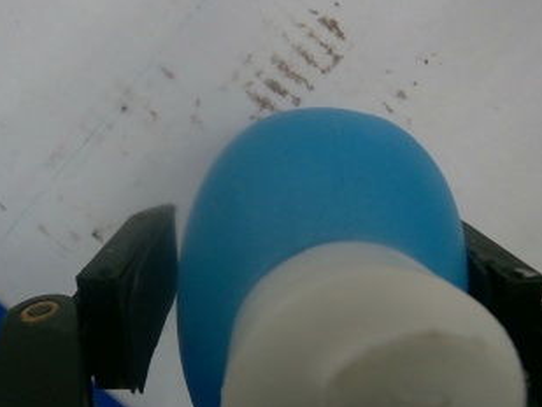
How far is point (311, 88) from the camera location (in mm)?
218

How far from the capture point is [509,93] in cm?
22.6

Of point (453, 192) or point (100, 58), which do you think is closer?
point (100, 58)

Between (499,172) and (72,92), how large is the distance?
0.253 meters

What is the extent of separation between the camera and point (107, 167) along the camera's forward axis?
217mm

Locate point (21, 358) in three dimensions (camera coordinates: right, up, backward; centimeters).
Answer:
(-3.8, -2.4, -5.6)

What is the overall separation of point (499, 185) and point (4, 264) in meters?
0.302

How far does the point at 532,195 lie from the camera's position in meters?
0.237

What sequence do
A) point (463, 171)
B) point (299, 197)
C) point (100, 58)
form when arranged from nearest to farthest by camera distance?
point (299, 197) < point (100, 58) < point (463, 171)

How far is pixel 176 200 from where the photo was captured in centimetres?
22.3

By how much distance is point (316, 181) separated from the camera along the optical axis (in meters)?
0.080

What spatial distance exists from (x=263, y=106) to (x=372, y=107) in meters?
0.063

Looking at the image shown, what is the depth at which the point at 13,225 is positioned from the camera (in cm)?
21.8

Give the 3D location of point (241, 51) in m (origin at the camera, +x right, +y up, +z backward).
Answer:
(-0.017, 0.085, -0.212)

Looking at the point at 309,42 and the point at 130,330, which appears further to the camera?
the point at 309,42

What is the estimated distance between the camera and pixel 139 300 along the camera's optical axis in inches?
3.04

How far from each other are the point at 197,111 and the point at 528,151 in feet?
0.646
